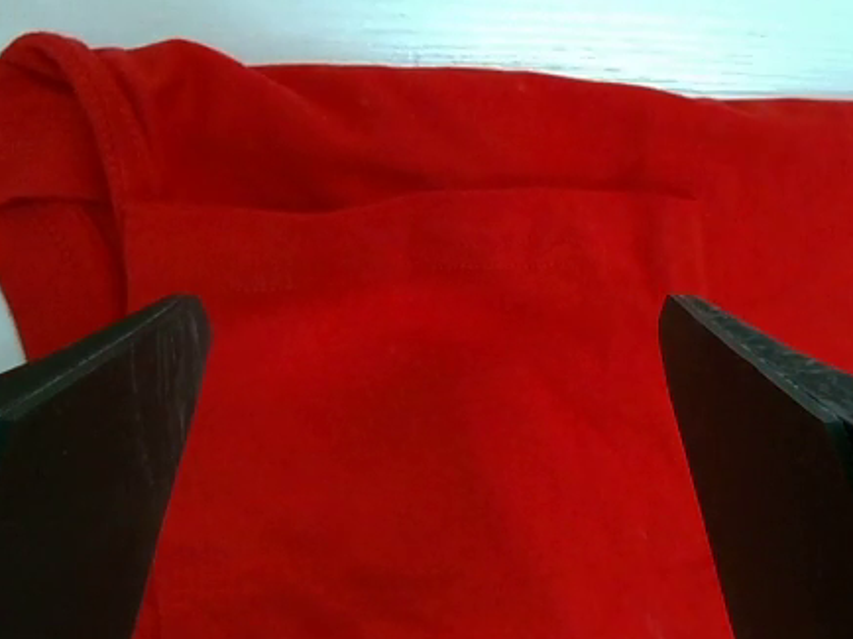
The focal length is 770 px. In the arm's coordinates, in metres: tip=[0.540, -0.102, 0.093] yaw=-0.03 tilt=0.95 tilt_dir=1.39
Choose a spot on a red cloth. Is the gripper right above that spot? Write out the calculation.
Red cloth: at (435, 490)
Spot straight below the gripper: (389, 296)
Gap right in the picture ≈ 0.014 m
Gap up in the picture ≈ -0.056 m
Picture right, in the arm's axes = (cos(yaw), sin(yaw)) = (cos(-0.03), sin(-0.03)) = (1.000, -0.030)
Picture up, in the arm's axes = (-sin(yaw), cos(yaw)) = (0.030, 1.000)
Move = gap right × picture right + gap up × picture up = 0.014 × (1.000, -0.030) + (-0.056) × (0.030, 1.000) = (0.012, -0.056) m
Target = tip + move = (0.540, -0.102) + (0.012, -0.056) = (0.552, -0.158) m
Distance to move = √(0.012² + (-0.056)²) = 0.057 m
Lined up (within 0.02 m)? 0.057 ≥ 0.02, so no
